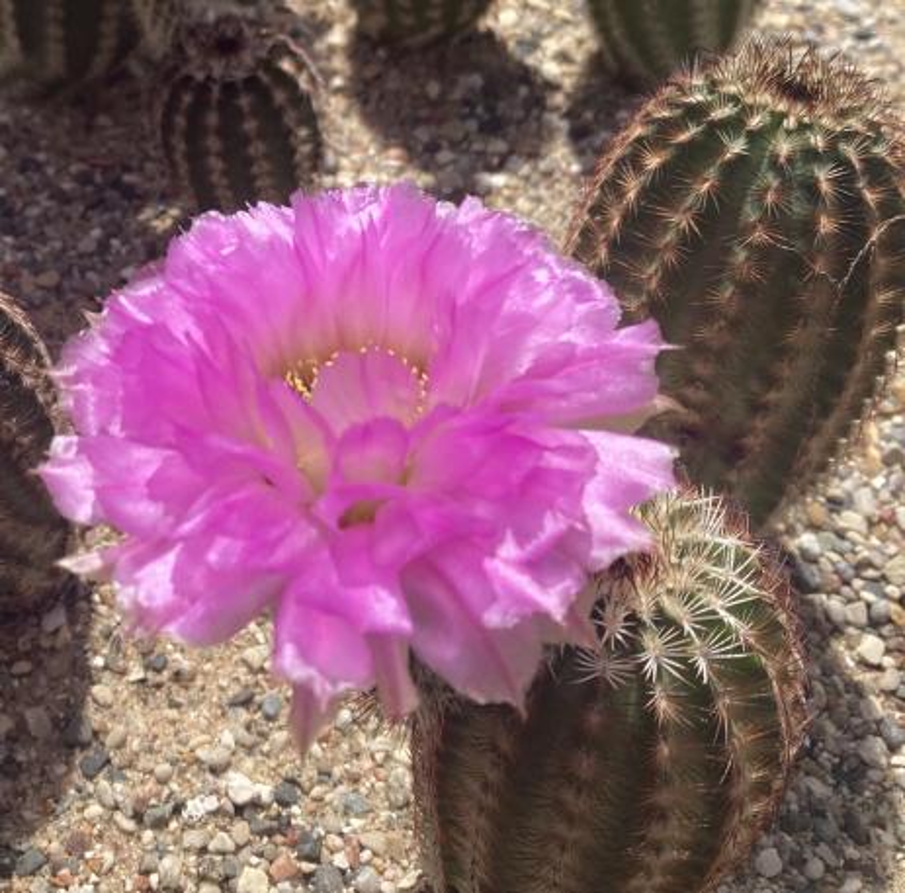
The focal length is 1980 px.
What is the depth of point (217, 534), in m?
0.31
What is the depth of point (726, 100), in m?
0.44
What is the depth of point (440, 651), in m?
0.31
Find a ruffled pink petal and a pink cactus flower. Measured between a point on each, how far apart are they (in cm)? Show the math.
Ruffled pink petal: pixel (464, 628), depth ≈ 30.6 cm
Pink cactus flower: pixel (364, 444), depth ≈ 31.4 cm
Difference in the image plane ≈ 3.2 cm
Depth difference = 31.4 - 30.6 = 0.8 cm
Distance = sqrt(difference in the image plane^2 + depth difference^2) = sqrt(3.2^2 + 0.8^2) = 3.3 cm
